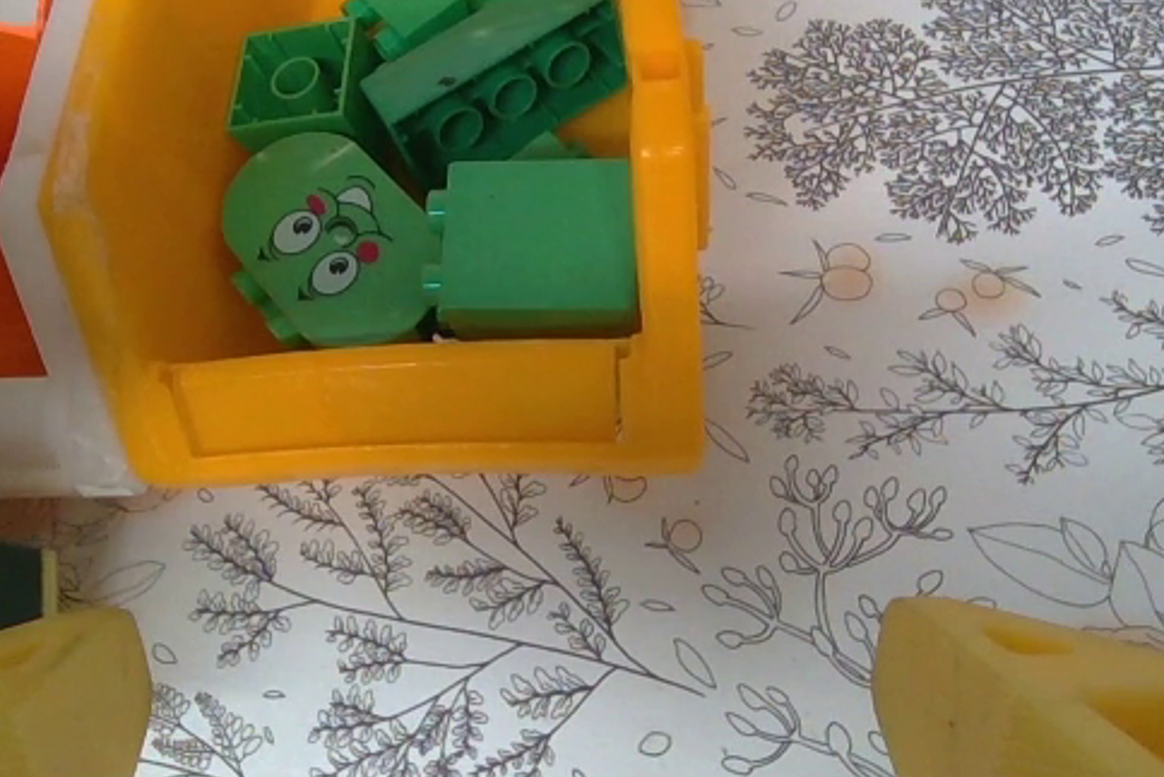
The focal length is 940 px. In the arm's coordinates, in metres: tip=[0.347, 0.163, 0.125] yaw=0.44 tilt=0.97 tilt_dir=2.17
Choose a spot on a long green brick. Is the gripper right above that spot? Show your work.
Long green brick: at (494, 75)
Spot straight below the gripper: (635, 727)
Offset right in the picture: about -0.018 m
Offset up in the picture: about 0.145 m
Picture right, in the arm's axes = (cos(yaw), sin(yaw)) = (cos(0.44), sin(0.44)) = (0.905, 0.426)
Picture up, in the arm's axes = (-sin(yaw), cos(yaw)) = (-0.426, 0.905)
Move = offset right * picture right + offset up * picture up = -0.018 * (0.905, 0.426) + 0.145 * (-0.426, 0.905) = (-0.078, 0.124) m
Target = tip + move = (0.347, 0.163) + (-0.078, 0.124) = (0.269, 0.287) m
Length of the move = sqrt((-0.078)^2 + 0.124^2) = 0.146 m
Lined up (within 0.02 m)? 0.146 >= 0.02, so no
